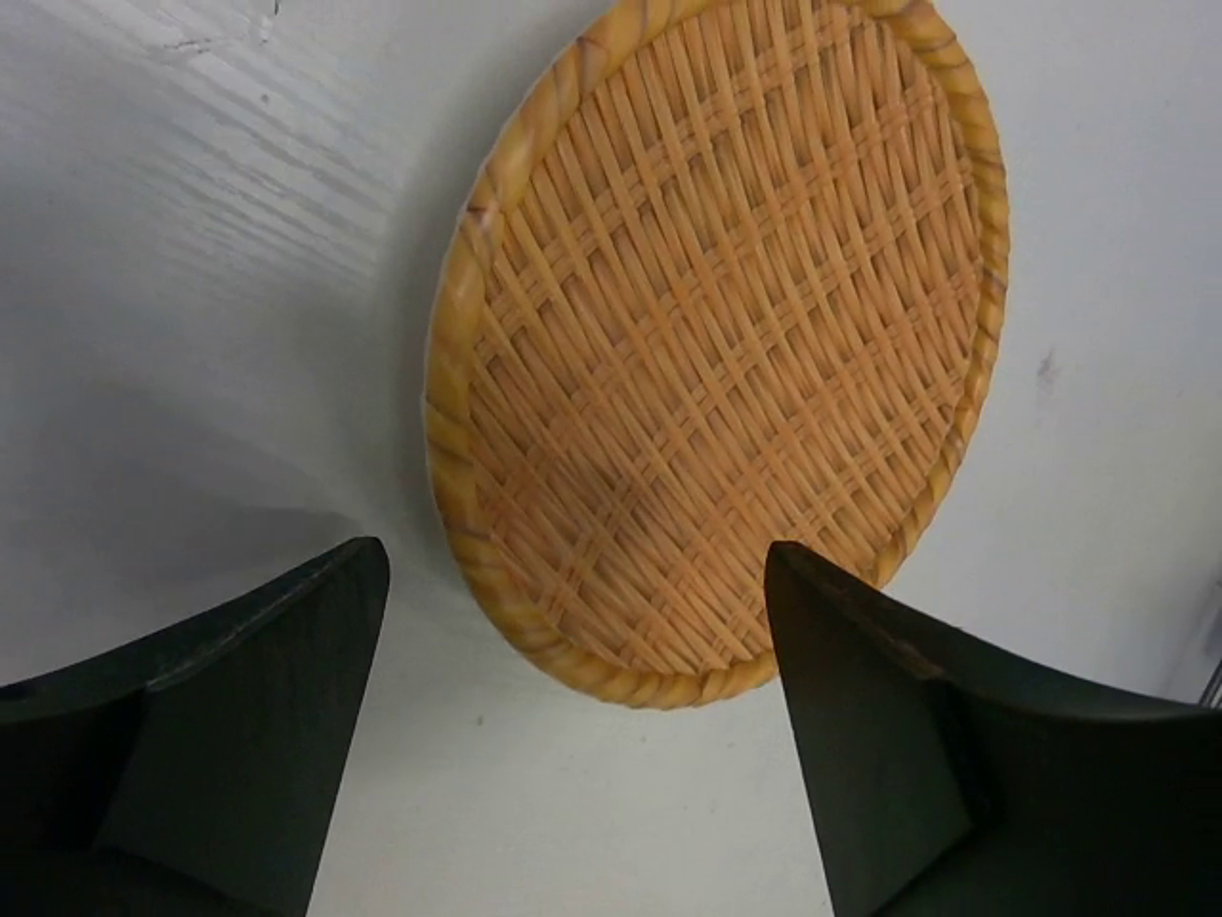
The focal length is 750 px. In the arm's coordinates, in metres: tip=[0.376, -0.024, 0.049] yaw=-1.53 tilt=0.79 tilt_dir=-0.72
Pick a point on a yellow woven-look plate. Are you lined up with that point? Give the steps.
Yellow woven-look plate: at (722, 295)
Spot straight below the gripper: (544, 534)
Offset right in the image ≈ 0.049 m
Offset up in the image ≈ 0.047 m
Image right, in the arm's axes = (cos(yaw), sin(yaw)) = (cos(-1.53), sin(-1.53)) = (0.041, -0.999)
Image up, in the arm's axes = (-sin(yaw), cos(yaw)) = (0.999, 0.041)
Move = offset right * image right + offset up * image up = 0.049 * (0.041, -0.999) + 0.047 * (0.999, 0.041) = (0.049, -0.047) m
New position = tip + move = (0.376, -0.024) + (0.049, -0.047) = (0.425, -0.071) m
Distance to move = sqrt(0.049^2 + (-0.047)^2) = 0.068 m
Lined up (within 0.02 m)? 0.068 >= 0.02, so no
